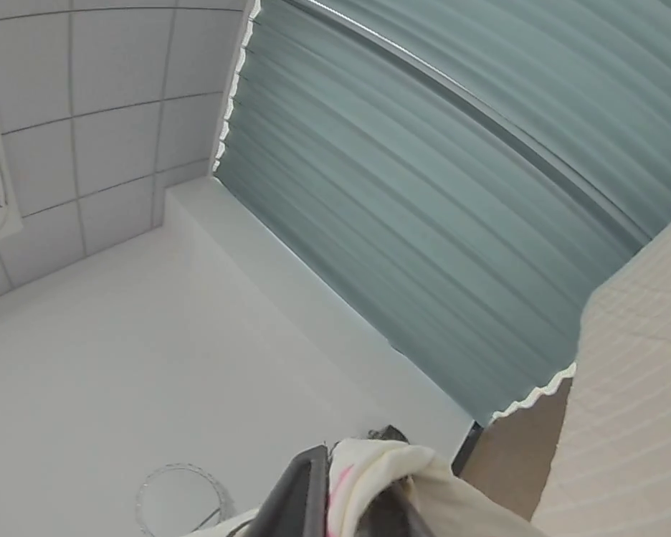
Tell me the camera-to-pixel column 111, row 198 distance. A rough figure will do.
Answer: 2.4 metres
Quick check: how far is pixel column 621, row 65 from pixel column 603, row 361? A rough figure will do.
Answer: 1.2 metres
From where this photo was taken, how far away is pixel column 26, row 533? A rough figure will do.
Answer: 1.3 metres
